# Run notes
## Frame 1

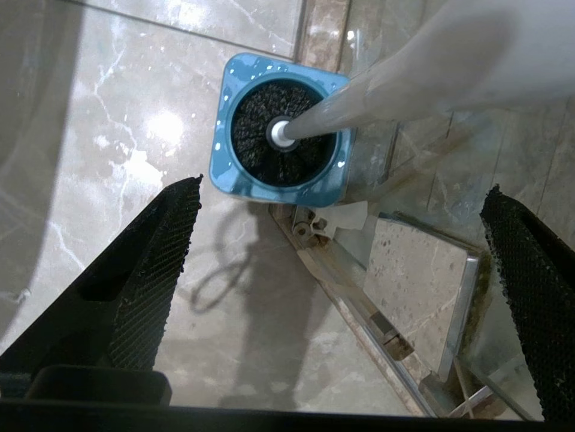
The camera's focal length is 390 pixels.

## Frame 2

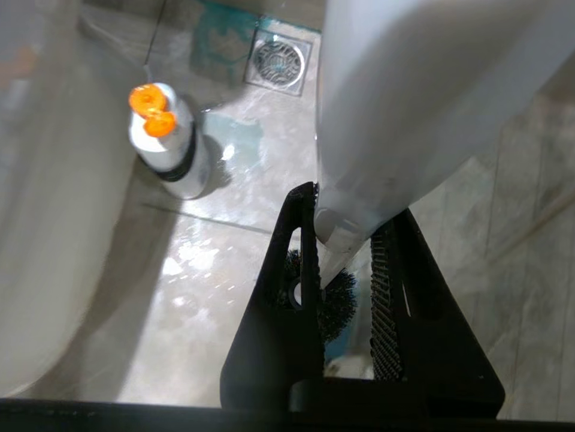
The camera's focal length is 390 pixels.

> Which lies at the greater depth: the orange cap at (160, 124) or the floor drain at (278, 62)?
the floor drain
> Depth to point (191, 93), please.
approximately 65.5 centimetres
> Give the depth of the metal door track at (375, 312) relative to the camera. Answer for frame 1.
approximately 24.8 centimetres
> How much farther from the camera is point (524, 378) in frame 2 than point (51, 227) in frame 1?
17.1 centimetres
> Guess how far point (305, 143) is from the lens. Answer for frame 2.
approximately 63.8 centimetres
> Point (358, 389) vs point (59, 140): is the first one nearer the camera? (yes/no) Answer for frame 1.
no
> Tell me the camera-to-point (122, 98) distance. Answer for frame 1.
approximately 41.9 centimetres
